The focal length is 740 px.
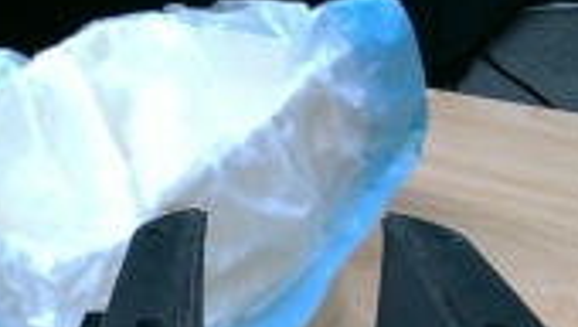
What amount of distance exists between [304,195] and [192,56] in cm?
12.2

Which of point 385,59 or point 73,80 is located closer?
point 385,59

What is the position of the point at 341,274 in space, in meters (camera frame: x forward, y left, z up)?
(0.418, -0.029, -0.063)

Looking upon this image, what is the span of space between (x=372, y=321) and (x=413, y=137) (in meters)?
0.11

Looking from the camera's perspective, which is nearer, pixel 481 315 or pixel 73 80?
pixel 481 315

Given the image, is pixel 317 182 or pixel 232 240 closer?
pixel 232 240

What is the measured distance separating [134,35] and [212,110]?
64mm

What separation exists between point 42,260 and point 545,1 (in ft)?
6.59

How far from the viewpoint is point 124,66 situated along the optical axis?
1.340ft

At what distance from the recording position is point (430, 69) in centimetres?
174.7

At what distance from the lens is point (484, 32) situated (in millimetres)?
1839

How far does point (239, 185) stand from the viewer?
272 mm

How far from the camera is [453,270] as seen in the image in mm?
87

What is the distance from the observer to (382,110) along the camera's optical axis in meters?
0.32

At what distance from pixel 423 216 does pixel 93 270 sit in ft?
0.83

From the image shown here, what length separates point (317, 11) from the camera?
0.984 feet

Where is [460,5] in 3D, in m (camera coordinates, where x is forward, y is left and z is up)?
(1.707, -0.376, 0.347)

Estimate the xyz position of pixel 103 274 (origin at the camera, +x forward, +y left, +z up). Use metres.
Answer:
(0.238, 0.061, -0.036)

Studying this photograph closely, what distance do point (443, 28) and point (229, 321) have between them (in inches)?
58.33

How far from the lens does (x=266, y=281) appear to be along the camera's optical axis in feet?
0.96

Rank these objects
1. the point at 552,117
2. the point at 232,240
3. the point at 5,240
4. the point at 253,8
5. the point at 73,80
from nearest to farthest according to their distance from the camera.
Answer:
the point at 5,240
the point at 232,240
the point at 253,8
the point at 73,80
the point at 552,117

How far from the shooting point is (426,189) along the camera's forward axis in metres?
0.47

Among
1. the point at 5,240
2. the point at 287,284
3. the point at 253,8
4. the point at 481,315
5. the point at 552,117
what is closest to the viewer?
the point at 481,315
